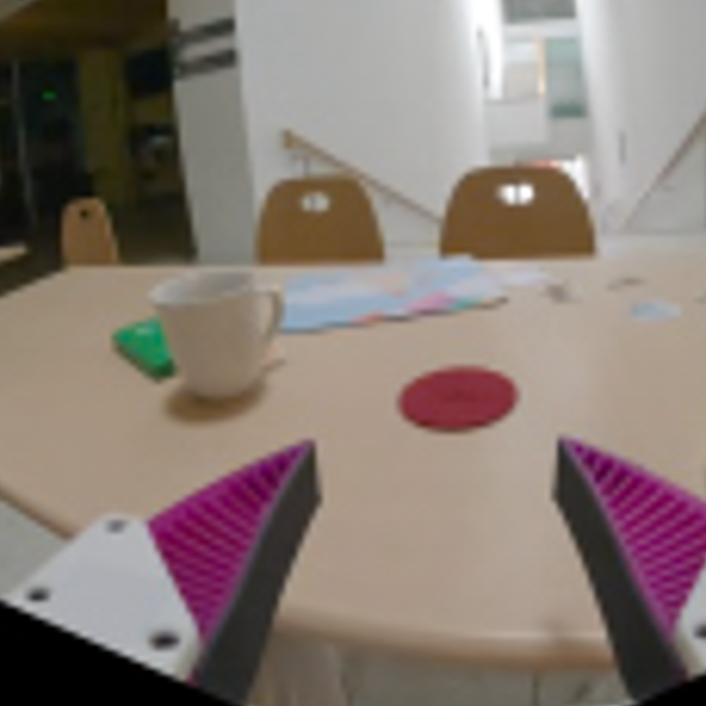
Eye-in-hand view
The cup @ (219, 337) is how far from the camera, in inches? ~16.5 inches.
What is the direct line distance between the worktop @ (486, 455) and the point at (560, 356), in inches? ~6.0 inches.
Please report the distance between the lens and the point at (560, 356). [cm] ~44.3 centimetres.
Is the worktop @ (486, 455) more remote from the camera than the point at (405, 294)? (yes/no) No.
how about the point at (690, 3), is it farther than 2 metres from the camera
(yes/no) Yes.
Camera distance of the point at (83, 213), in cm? ~206.4 centimetres.
